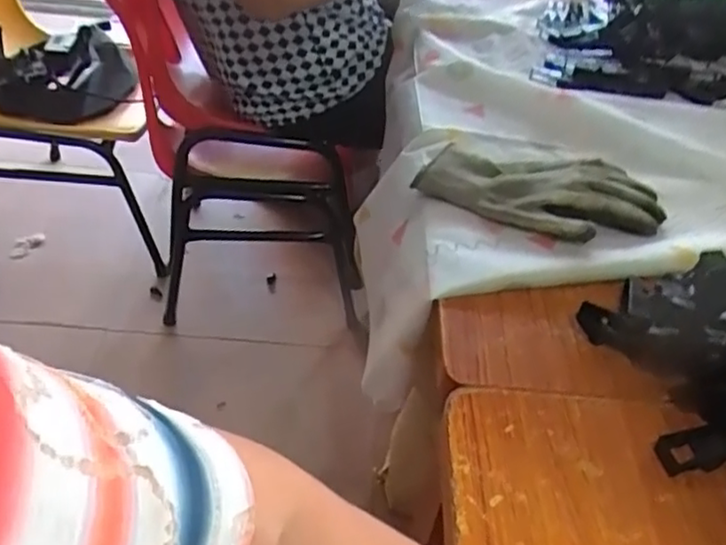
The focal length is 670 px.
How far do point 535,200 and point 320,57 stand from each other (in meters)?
0.45

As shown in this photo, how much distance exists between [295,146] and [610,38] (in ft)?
1.50

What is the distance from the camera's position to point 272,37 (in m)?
0.88

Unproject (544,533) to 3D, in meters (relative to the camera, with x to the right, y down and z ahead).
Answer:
(0.106, 0.152, 0.389)

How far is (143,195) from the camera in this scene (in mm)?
1463

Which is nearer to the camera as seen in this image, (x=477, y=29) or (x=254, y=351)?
(x=477, y=29)

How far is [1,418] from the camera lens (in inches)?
7.15

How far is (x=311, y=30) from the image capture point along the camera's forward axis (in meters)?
0.88

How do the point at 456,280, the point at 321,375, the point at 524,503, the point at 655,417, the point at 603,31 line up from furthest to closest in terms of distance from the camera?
the point at 321,375, the point at 603,31, the point at 456,280, the point at 655,417, the point at 524,503

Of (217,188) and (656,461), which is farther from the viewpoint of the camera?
(217,188)

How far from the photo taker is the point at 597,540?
0.39 metres

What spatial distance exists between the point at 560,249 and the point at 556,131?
0.19 meters

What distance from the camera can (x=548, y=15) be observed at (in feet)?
2.94

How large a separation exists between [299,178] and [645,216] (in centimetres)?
59.2

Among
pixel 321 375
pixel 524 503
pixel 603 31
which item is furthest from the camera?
pixel 321 375

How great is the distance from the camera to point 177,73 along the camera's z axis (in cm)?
104.9

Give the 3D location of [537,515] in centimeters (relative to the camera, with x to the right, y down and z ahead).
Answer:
(10.3, 14.4, 39.6)

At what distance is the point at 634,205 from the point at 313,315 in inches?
30.34

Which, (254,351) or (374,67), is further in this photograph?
(254,351)

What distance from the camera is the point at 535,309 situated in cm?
51.6

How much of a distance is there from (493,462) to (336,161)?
69.5 cm

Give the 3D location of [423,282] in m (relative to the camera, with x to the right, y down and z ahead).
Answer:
(0.048, 0.008, 0.527)

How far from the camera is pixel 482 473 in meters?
0.41
